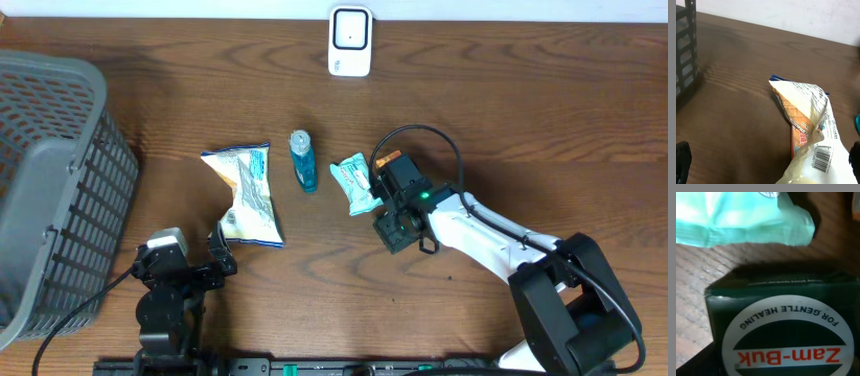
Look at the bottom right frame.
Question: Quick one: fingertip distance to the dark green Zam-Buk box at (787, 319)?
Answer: The Euclidean distance from the gripper fingertips to the dark green Zam-Buk box at (787, 319) is 3.8 centimeters.

